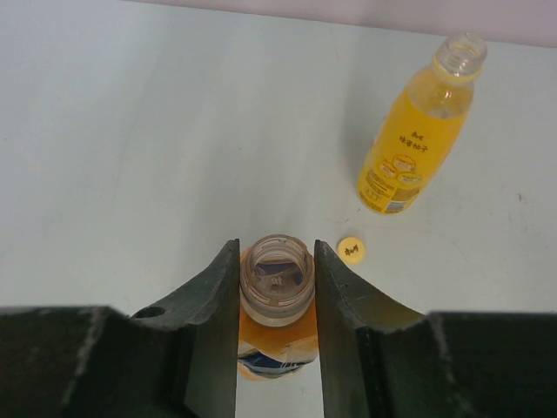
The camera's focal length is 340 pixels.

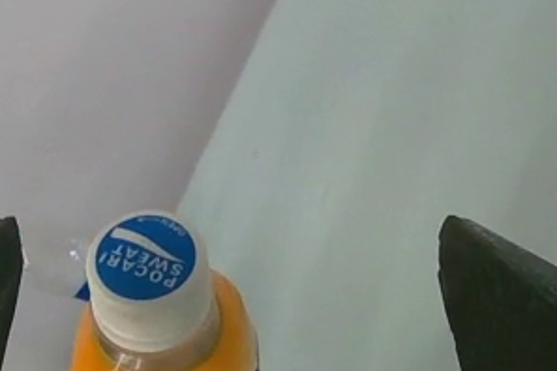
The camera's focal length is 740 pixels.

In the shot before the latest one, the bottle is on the right.
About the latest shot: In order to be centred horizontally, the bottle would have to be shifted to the right.
